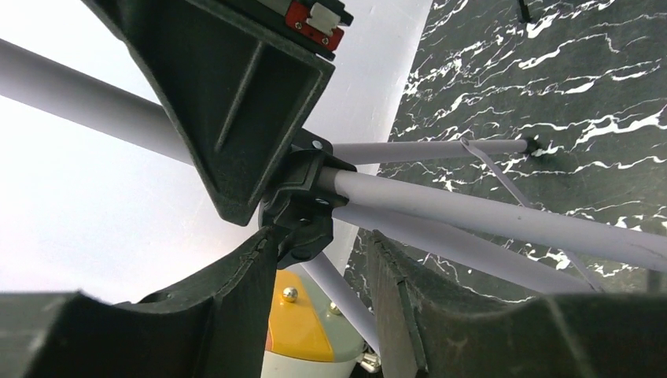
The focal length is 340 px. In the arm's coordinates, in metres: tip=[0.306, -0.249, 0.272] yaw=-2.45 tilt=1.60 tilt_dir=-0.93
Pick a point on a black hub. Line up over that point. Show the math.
Black hub: pixel (304, 197)
Going straight down, the gripper lands at: (321, 232)
Error right in the image ~ 0.015 m, after correcting for the viewing angle (in raw pixels, the point is left of the landing spot)
Error up in the image ~ 0.002 m
Image right, in the arm's axes = (cos(yaw), sin(yaw)) = (cos(-2.45), sin(-2.45)) = (-0.770, -0.638)
Image up, in the arm's axes = (-sin(yaw), cos(yaw)) = (0.638, -0.770)
Move = error right * image right + error up * image up = 0.015 * (-0.770, -0.638) + 0.002 * (0.638, -0.770) = (-0.010, -0.011) m
Goal = tip + move = (0.306, -0.249) + (-0.010, -0.011) = (0.296, -0.260) m
Length of the move = sqrt((-0.010)**2 + (-0.011)**2) = 0.015 m
Lined up already (within 0.02 m)? 0.015 < 0.02, so yes
